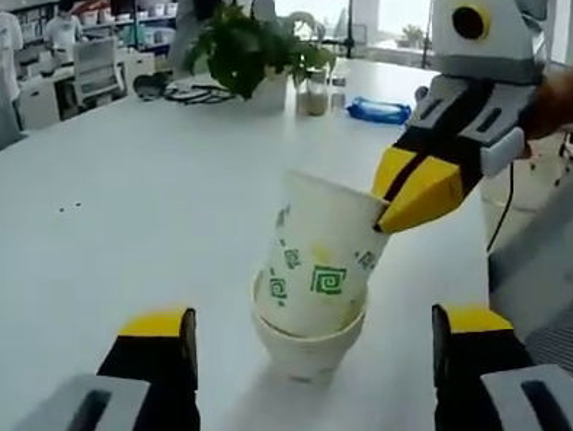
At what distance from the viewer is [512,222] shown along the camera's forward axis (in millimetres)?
1630

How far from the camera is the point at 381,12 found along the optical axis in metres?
4.411

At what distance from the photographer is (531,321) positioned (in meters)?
0.246

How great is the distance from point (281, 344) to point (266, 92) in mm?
747

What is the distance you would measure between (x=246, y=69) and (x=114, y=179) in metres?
0.427

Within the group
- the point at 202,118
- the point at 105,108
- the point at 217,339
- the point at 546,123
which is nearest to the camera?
the point at 546,123

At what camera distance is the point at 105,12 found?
382.5cm

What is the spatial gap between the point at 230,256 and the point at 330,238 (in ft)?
0.780

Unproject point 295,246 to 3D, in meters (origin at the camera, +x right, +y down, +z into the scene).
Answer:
(0.005, 0.016, 0.157)

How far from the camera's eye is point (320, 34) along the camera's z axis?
704 mm

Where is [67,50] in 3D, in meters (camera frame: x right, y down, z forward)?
(-2.715, -1.811, 2.622)

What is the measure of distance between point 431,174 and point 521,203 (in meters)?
2.313

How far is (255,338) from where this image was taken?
0.276m

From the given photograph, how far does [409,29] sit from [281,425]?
462.5cm

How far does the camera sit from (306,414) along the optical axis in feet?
0.702

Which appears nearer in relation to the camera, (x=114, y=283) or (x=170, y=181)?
(x=114, y=283)

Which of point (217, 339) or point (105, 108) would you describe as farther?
point (105, 108)

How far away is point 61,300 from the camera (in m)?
0.285

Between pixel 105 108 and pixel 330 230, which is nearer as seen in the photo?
pixel 330 230

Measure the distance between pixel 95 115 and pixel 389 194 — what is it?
1054mm

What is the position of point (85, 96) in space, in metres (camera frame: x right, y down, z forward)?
(-1.903, -0.997, 2.264)

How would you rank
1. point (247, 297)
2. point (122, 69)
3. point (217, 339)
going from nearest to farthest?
1. point (217, 339)
2. point (247, 297)
3. point (122, 69)

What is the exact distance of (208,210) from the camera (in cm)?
44.4
